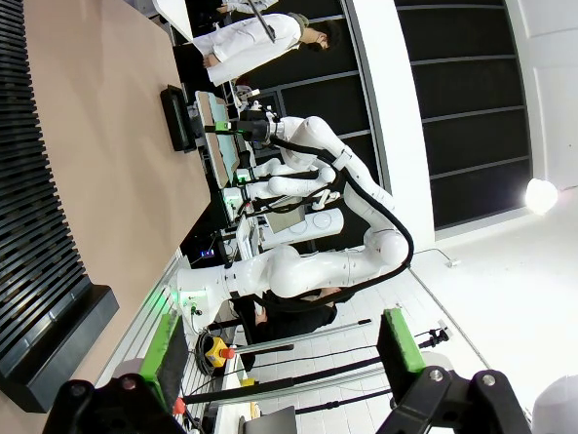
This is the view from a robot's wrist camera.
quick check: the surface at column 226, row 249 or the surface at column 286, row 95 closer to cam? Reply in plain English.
That's the surface at column 226, row 249.

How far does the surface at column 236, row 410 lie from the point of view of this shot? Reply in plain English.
That's 1078 mm.

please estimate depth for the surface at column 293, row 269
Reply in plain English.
1021 mm, roughly.

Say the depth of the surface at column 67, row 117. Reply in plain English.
The depth is 395 mm.

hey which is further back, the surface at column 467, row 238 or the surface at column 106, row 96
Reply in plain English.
I'd go with the surface at column 467, row 238.

